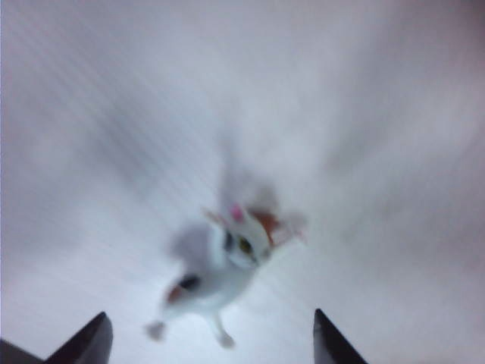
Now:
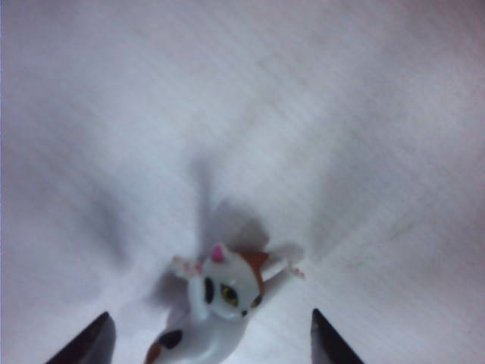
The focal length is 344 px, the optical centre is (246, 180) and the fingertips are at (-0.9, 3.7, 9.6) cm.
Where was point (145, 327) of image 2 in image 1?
[159, 273]
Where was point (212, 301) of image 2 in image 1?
[229, 249]
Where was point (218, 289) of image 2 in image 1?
[236, 240]
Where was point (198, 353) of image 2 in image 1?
[210, 292]
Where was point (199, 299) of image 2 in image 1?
[218, 246]
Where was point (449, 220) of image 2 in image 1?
[435, 202]
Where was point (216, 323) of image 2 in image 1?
[229, 270]
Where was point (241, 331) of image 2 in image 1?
[248, 282]
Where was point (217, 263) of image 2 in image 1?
[235, 219]
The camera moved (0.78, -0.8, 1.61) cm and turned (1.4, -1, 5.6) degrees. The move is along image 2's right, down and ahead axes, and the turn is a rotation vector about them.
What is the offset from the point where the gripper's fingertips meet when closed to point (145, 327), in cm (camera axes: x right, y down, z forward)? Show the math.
Match in image 1: (159, 273)
Lens distortion: small
With the camera's turn undone = (159, 273) rotated by (-1.4, 1, -5.6) degrees = (175, 289)
Parallax in y = 289 - 327 = -38 px
Pixels from centre = 289 - 180 = 109 px
Depth = (focal length * move down - pixels from centre * move ahead) / parallax = (344 * (-0.8) - 109 * 1.61) / (-38) = (-275.2 - 175.49) / (-38) = -450.69 / (-38) = 11.9 cm
Right of the camera = (x - centre x) * depth / focal length = (145 - 246) * 11.9 / 344 = -3.5 cm
Down from the camera = (y - centre y) * depth / focal length = (327 - 180) * 11.9 / 344 = 5.1 cm
Offset = (right, down, depth) - fingertips = (-3.5, 5.1, 11.9) - (-0.9, 3.7, 9.6) = (-2.6, 1.4, 2.3) cm
Would closing now pinch that exact spot? no
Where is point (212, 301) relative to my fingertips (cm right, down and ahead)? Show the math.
Match in image 1: (229, 249)
Lens distortion: small
With the camera's turn undone = (229, 249) rotated by (-1.4, 1, -5.6) degrees = (242, 259)
Parallax in y = 259 - 301 = -42 px
Pixels from centre = 259 - 180 = 79 px
Depth = (focal length * move down - pixels from centre * move ahead) / parallax = (344 * (-0.8) - 79 * 1.61) / (-42) = (-275.2 - 127.19) / (-42) = -402.39 / (-42) = 9.6 cm
Right of the camera = (x - centre x) * depth / focal length = (212 - 246) * 9.6 / 344 = -0.9 cm
Down from the camera = (y - centre y) * depth / focal length = (301 - 180) * 9.6 / 344 = 3.4 cm
Offset = (right, down, depth) - fingertips = (-0.9, 3.4, 9.6) - (-0.9, 3.7, 9.6) = (0.0, -0.3, 0.0) cm
Would closing now pinch that exact spot? yes
